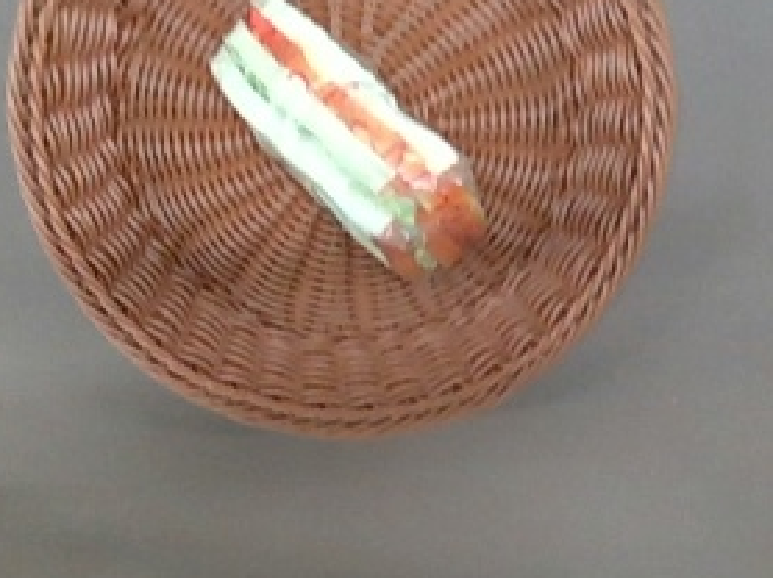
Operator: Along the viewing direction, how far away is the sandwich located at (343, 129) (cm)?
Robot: Roughly 43 cm.
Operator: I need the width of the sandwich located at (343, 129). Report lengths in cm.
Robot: Roughly 5 cm.
